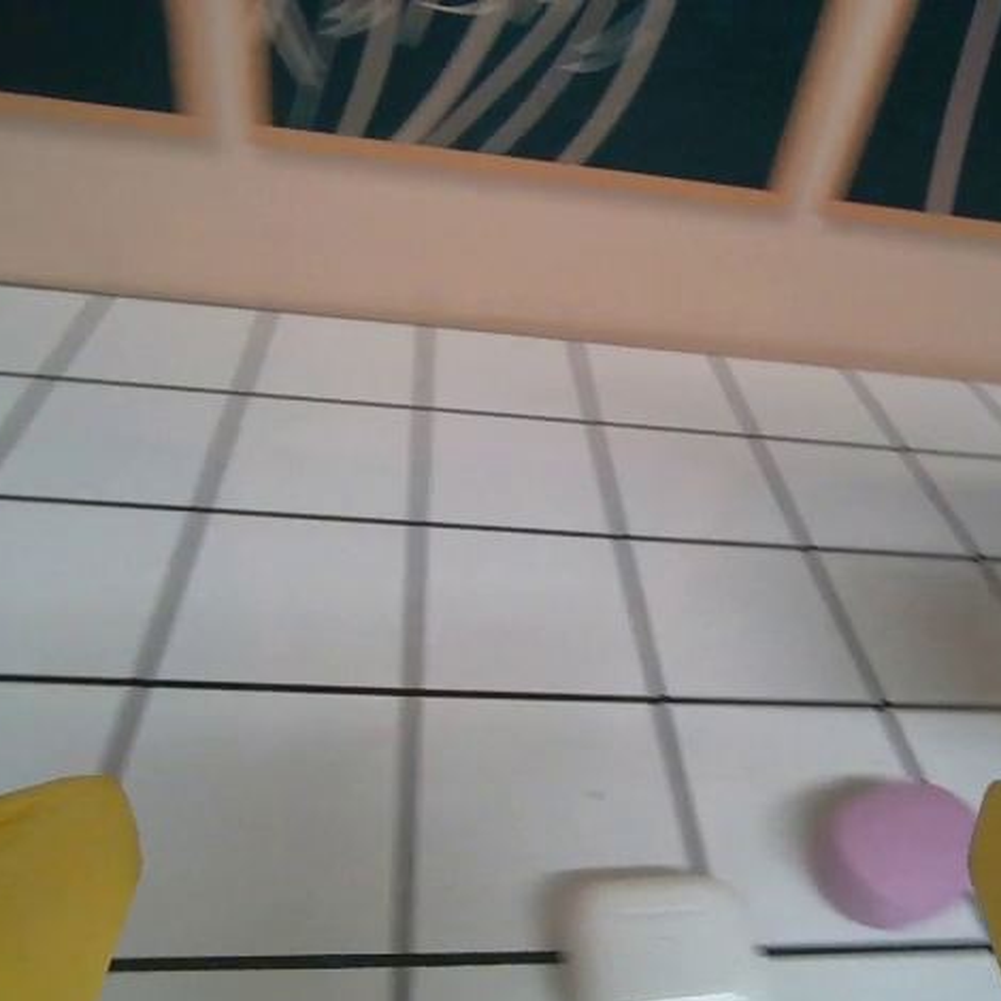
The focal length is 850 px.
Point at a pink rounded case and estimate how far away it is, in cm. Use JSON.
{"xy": [897, 850], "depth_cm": 28.6}
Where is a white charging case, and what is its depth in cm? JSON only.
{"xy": [657, 942], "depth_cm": 25.2}
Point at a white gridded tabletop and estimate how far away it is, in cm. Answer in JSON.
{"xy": [503, 576], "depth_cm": 38.4}
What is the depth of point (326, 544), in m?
0.38
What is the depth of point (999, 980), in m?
0.27
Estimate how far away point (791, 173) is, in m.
0.52
